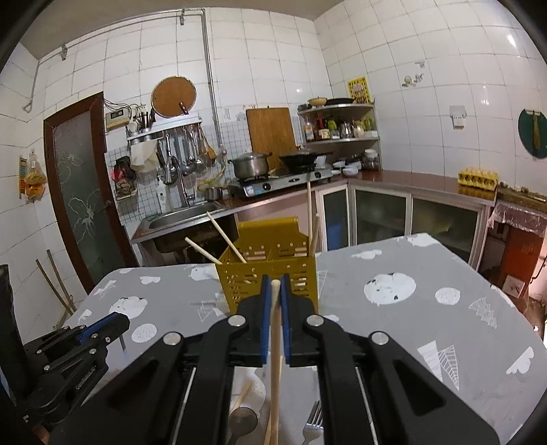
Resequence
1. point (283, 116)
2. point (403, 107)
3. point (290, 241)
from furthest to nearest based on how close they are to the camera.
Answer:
1. point (283, 116)
2. point (403, 107)
3. point (290, 241)

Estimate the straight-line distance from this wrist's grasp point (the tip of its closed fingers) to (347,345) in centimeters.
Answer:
7.4

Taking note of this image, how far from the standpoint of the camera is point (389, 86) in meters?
1.364

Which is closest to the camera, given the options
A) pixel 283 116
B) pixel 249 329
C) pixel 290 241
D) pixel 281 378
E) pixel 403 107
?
pixel 249 329

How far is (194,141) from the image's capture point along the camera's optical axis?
1.458m

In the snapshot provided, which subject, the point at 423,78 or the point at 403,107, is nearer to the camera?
the point at 423,78

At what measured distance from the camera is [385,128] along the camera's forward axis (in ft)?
5.245

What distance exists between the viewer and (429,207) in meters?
1.016

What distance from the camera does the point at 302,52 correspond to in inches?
67.05

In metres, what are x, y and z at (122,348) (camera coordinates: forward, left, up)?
(0.273, 0.291, -0.239)

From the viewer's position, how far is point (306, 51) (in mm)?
1721

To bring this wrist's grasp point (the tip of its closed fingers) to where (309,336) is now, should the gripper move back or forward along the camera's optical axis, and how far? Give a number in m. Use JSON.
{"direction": "back", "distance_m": 0.058}

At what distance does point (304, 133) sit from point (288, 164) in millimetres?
581

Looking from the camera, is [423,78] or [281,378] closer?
[281,378]

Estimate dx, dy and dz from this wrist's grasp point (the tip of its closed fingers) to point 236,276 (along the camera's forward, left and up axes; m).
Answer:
(0.185, 0.060, -0.042)

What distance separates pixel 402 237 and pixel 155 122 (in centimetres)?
168.9

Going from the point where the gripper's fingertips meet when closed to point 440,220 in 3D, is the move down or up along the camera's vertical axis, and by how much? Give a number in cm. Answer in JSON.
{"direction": "up", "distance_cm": 6.1}

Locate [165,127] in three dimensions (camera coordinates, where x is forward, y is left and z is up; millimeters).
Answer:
(1283, 799, 718)

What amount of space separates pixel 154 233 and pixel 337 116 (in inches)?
73.58

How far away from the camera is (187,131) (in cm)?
140.6

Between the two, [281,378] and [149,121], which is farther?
[149,121]

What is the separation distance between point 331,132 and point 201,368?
2.021 meters

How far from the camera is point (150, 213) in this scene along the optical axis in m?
1.451

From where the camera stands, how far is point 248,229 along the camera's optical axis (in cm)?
36.6

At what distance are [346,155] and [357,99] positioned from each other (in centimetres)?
62.0

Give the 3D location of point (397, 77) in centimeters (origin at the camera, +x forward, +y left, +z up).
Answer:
(125.3, -106.7, 127.7)

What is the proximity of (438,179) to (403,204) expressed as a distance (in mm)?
392
